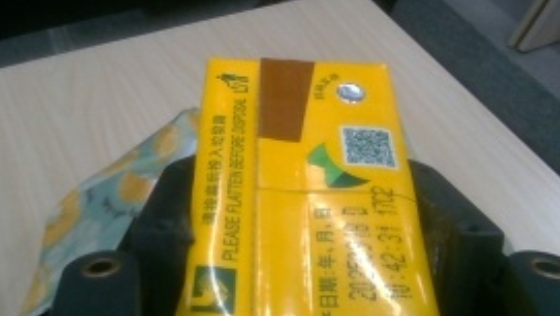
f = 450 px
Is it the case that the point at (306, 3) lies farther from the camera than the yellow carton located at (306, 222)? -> Yes.
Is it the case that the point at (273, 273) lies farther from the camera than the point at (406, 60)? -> No.
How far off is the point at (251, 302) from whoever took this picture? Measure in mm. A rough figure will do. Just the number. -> 70
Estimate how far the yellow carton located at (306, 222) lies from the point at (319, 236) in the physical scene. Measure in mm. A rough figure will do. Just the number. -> 3
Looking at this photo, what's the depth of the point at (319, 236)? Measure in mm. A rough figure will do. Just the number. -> 76
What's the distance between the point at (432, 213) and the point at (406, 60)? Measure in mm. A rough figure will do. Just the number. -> 423
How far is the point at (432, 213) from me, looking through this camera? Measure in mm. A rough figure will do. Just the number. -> 82
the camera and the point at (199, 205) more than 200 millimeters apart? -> No.
